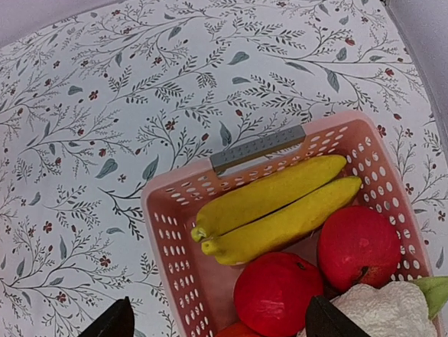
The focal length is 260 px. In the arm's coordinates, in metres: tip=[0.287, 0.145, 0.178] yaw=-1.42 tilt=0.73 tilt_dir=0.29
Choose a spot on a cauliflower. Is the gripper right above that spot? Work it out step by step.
Cauliflower: at (392, 313)
Where the gripper would land: (236, 279)
Gap right in the image ≈ 0.109 m
Gap up in the image ≈ -0.029 m
Image right, in the arm's axes = (cos(yaw), sin(yaw)) = (cos(-1.42), sin(-1.42)) = (0.150, -0.989)
Image up, in the arm's axes = (-sin(yaw), cos(yaw)) = (0.989, 0.150)
Move = gap right * image right + gap up * image up = 0.109 * (0.150, -0.989) + (-0.029) * (0.989, 0.150) = (-0.012, -0.112) m
Goal = tip + move = (0.287, 0.145) + (-0.012, -0.112) = (0.275, 0.033) m
Length of the move = sqrt((-0.012)^2 + (-0.112)^2) = 0.113 m
Lined up (within 0.02 m)? 0.113 >= 0.02, so no
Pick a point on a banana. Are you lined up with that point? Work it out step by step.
Banana: at (271, 233)
Where the gripper would land: (236, 279)
Gap right in the image ≈ 0.032 m
Gap up in the image ≈ 0.039 m
Image right, in the arm's axes = (cos(yaw), sin(yaw)) = (cos(-1.42), sin(-1.42)) = (0.150, -0.989)
Image up, in the arm's axes = (-sin(yaw), cos(yaw)) = (0.989, 0.150)
Move = gap right * image right + gap up * image up = 0.032 * (0.150, -0.989) + 0.039 * (0.989, 0.150) = (0.043, -0.026) m
Goal = tip + move = (0.287, 0.145) + (0.043, -0.026) = (0.330, 0.119) m
Length of the move = sqrt(0.043^2 + (-0.026)^2) = 0.050 m
Lined up (within 0.02 m)? 0.050 >= 0.02, so no
